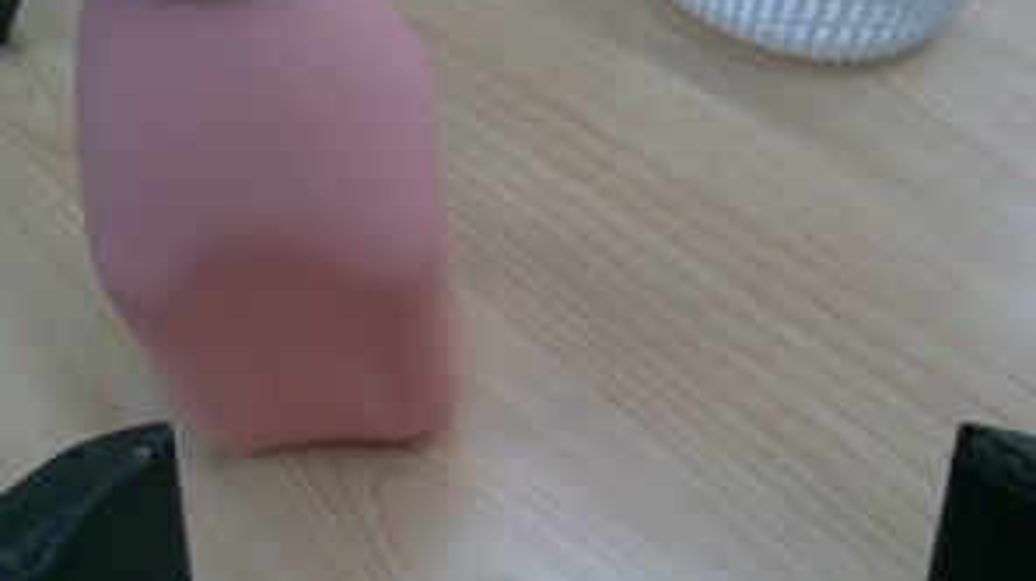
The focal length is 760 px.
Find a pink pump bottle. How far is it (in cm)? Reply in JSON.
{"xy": [260, 103], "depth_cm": 11.6}
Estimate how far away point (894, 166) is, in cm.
24.3
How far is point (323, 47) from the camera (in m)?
0.115
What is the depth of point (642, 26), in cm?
29.1
